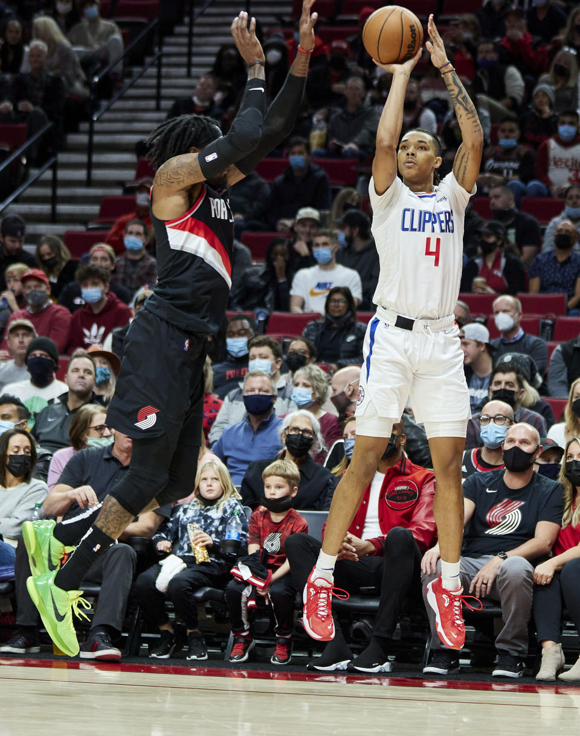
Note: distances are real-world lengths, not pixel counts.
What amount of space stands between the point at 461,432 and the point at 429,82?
17.9 metres

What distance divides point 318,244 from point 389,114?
11666 mm

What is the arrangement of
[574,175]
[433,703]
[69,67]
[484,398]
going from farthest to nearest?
1. [69,67]
2. [574,175]
3. [484,398]
4. [433,703]

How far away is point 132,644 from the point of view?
1279 centimetres

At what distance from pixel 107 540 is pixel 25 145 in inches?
707

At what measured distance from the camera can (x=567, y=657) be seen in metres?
12.7

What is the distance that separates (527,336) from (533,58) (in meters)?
10.8

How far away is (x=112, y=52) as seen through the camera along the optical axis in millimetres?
30000

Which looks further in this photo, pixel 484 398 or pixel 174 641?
pixel 484 398

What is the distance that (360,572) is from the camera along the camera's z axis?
12.4 meters

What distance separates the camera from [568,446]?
40.7ft

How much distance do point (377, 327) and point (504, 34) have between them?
19.9 m

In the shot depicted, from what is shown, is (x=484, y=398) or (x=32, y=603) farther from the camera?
(x=484, y=398)

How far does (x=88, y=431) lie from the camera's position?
14680mm

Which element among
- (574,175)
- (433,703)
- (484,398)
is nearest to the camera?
(433,703)

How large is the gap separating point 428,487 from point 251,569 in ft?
3.90

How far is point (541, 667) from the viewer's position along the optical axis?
36.9 feet

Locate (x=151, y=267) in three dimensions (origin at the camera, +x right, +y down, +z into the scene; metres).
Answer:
(-1.41, -1.03, 21.69)

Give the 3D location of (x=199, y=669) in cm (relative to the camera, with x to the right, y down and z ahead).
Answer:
(-42, 141, 988)

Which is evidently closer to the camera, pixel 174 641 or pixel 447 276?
pixel 447 276

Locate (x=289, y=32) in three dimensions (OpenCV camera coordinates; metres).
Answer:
(-0.01, -4.78, 30.16)

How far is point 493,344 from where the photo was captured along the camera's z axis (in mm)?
17797

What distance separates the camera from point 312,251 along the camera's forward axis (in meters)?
21.3
